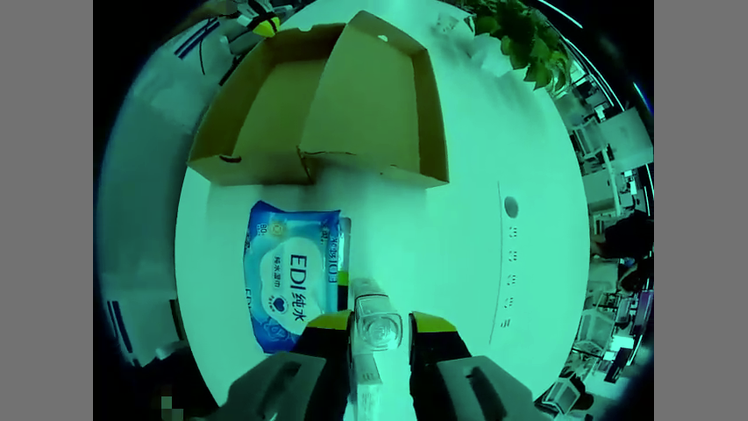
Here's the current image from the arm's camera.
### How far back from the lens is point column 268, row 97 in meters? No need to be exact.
Around 0.22 meters

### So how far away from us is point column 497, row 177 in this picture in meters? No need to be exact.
Around 0.27 meters

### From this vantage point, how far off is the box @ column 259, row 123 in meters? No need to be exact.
Around 0.21 meters

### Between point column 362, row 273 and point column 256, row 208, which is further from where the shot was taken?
Point column 362, row 273

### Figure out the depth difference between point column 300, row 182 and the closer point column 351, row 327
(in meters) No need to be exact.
Around 0.12 meters

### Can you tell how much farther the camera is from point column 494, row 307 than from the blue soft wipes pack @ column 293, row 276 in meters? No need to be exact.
Around 0.08 meters

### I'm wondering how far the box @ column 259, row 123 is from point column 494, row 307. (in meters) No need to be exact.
Around 0.48 meters

